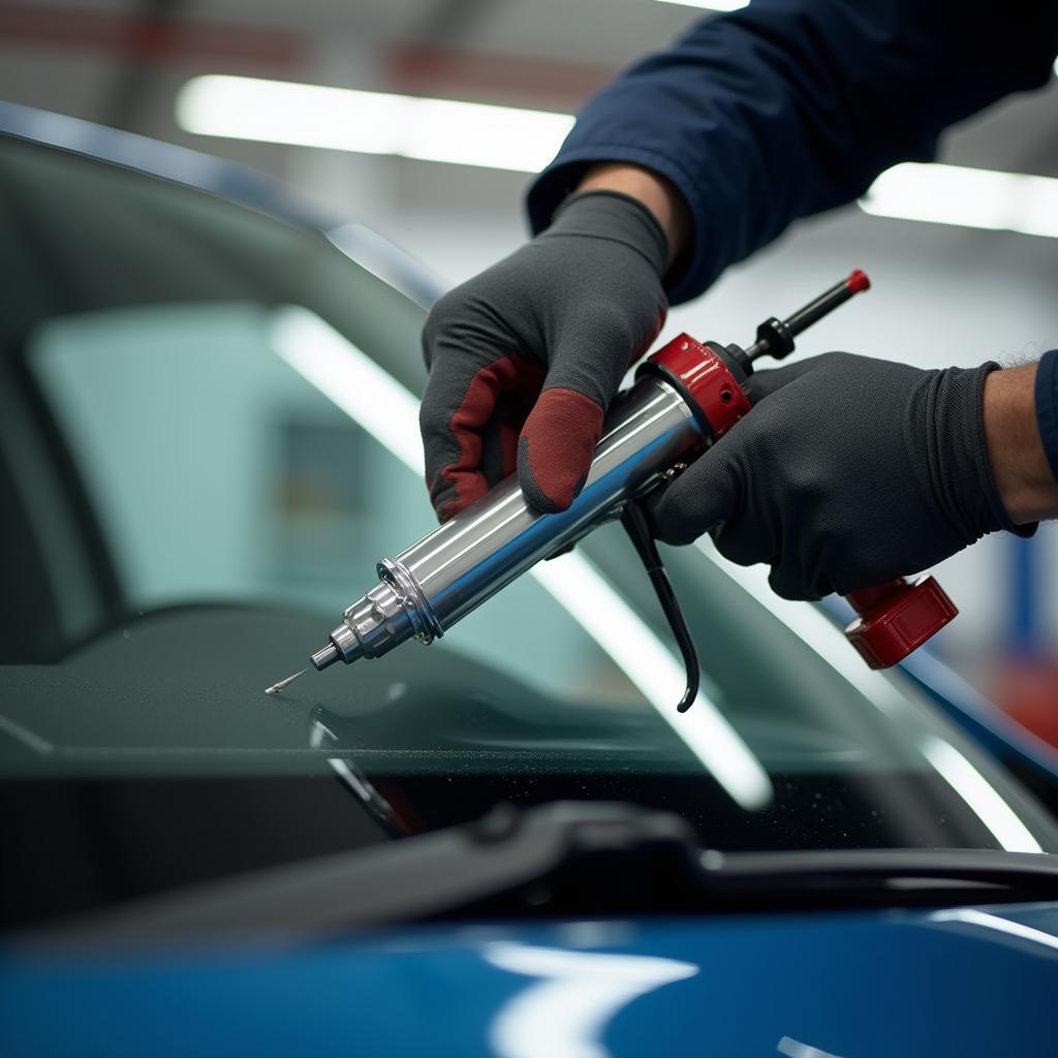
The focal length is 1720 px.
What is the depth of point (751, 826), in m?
0.606
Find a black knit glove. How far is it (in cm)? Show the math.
Location: (842, 476)
Opposite edges: (655, 518), (985, 447)
Apparent size = √((985 − 655)² + (518 − 447)²) = 338 px
Physical size ≈ 12.7 cm
Depth = focal length × physical size ÷ apparent size = 1720 × 12.7 ÷ 338 = 64.6 cm
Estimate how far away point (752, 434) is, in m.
0.644
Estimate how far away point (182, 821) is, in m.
0.524
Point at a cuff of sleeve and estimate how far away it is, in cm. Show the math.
Location: (659, 163)
Opposite edges: (552, 163), (710, 262)
Apparent size = √((710 − 552)² + (262 − 163)²) = 186 px
Physical size ≈ 8.7 cm
Depth = focal length × physical size ÷ apparent size = 1720 × 8.7 ÷ 186 = 80.5 cm
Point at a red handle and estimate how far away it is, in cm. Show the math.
Location: (875, 607)
Opposite edges: (675, 340), (920, 645)
Apparent size = √((920 − 675)² + (645 − 340)²) = 391 px
Physical size ≈ 14.9 cm
Depth = focal length × physical size ÷ apparent size = 1720 × 14.9 ÷ 391 = 65.5 cm
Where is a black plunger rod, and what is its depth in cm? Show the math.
Location: (814, 310)
Opposite edges: (748, 356), (866, 275)
Apparent size = √((866 − 748)² + (356 − 275)²) = 143 px
Physical size ≈ 5.8 cm
Depth = focal length × physical size ÷ apparent size = 1720 × 5.8 ÷ 143 = 69.8 cm
